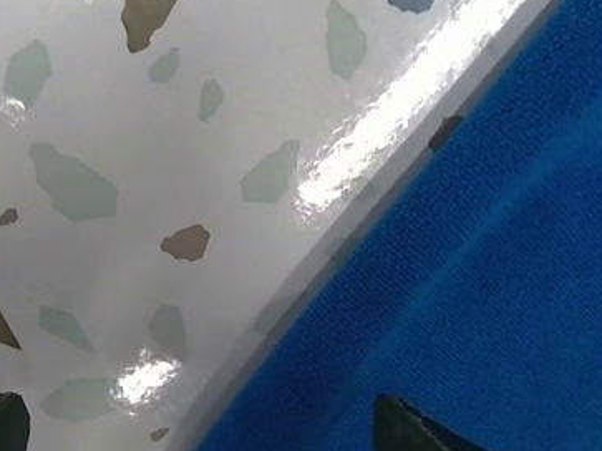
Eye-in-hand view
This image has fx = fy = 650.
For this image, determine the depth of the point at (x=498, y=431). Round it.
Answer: Maybe 18 centimetres.
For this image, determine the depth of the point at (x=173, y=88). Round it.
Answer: Maybe 14 centimetres.
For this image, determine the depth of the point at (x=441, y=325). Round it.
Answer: Maybe 17 centimetres.
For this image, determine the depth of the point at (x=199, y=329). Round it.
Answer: Maybe 16 centimetres.
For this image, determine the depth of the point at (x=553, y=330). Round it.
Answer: Maybe 18 centimetres.
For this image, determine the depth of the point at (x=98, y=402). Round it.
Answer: Maybe 15 centimetres.
